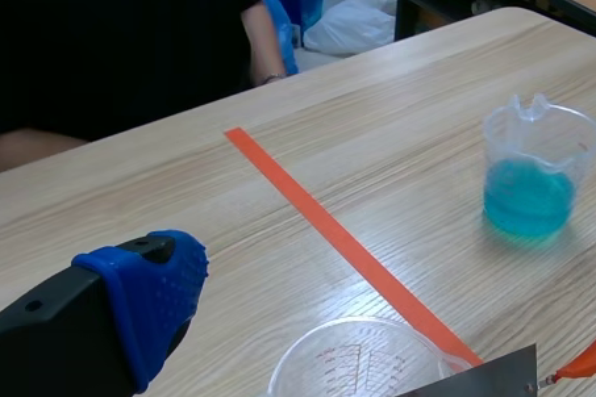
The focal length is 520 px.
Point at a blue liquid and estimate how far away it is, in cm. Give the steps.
Pixel: (528, 201)
Opposite edges: (484, 198), (572, 198)
Size in pixels = 572 - 484 = 88 px
True size ~ 7.1 cm
Depth = focal length * true size / size in pixels = 520 * 7.1 / 88 = 42.0 cm
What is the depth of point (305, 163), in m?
0.51
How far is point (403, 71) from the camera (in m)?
0.64
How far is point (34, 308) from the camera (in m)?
0.07
